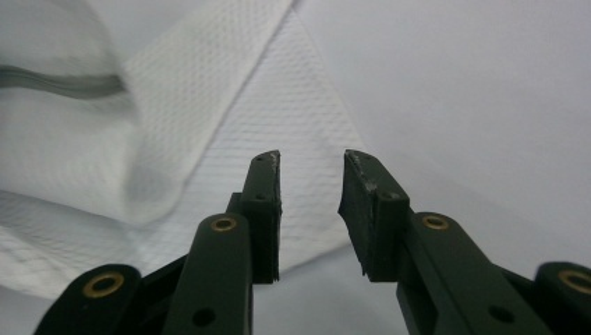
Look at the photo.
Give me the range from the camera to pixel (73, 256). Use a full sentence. Looking through the camera, pixel (73, 256) is about 6.7 inches away.
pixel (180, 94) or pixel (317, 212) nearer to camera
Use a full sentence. Of pixel (180, 94) and pixel (317, 212), the lower depth value goes to pixel (317, 212).
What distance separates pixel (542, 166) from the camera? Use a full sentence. The depth of pixel (542, 166) is 5.7 inches.
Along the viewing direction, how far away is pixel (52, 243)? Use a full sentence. Pixel (52, 243) sits 7.0 inches from the camera.
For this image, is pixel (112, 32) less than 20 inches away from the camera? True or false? True
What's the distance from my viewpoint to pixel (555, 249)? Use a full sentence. The camera sees pixel (555, 249) at a depth of 5.0 inches.
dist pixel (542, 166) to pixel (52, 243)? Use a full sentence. The distance of pixel (542, 166) from pixel (52, 243) is about 10.5 inches.
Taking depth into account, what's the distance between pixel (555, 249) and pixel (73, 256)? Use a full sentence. The vector from pixel (555, 249) to pixel (73, 256) has a length of 9.5 inches.
